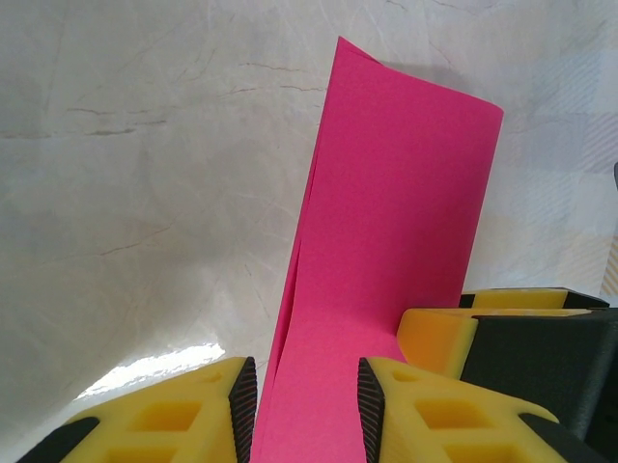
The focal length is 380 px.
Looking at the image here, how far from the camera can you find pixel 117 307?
3.67 inches

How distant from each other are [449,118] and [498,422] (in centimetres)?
12.6

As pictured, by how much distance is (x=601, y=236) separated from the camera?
44.1 cm

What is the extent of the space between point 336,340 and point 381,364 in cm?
6.7

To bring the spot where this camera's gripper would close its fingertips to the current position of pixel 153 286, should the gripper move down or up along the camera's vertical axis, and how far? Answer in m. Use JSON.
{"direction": "up", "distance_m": 0.021}

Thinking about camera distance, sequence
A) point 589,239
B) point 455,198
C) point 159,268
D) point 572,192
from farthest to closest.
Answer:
point 589,239 > point 572,192 > point 455,198 > point 159,268

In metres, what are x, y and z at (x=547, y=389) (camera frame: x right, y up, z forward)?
(0.070, -0.045, 0.108)

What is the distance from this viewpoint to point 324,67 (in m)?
0.121

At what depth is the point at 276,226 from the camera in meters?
0.121

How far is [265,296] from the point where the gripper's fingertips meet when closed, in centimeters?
3.7

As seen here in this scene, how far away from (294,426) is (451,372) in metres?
0.064

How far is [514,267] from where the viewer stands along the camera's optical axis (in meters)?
0.270

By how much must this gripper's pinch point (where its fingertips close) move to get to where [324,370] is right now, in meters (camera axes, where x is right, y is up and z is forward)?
(0.008, -0.019, 0.055)

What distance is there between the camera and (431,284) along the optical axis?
16.6 cm

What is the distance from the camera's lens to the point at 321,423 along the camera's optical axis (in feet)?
0.505

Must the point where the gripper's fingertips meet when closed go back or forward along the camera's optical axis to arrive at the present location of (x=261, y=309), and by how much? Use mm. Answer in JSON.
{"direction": "forward", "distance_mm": 31}

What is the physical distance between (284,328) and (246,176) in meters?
0.056

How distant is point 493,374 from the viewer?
115 mm

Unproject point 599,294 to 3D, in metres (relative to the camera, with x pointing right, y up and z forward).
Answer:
(0.396, -0.083, 0.502)

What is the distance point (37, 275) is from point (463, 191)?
15.5cm

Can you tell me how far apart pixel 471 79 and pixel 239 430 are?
0.181 metres

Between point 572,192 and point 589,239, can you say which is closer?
point 572,192

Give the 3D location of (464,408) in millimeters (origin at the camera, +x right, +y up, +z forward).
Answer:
(29, -32, 68)

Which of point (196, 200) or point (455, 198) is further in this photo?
point (455, 198)

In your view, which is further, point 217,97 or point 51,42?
point 217,97

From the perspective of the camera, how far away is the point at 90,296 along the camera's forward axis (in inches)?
3.49

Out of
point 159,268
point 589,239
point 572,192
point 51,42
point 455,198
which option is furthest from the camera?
point 589,239
